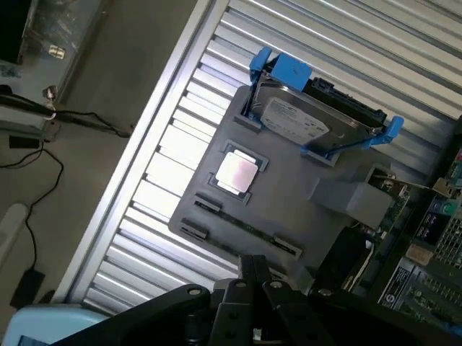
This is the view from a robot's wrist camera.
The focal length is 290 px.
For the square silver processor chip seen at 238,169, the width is 0.042m.
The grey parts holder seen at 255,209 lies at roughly 0.357m from the camera.
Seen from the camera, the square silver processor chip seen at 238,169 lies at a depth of 0.342m.
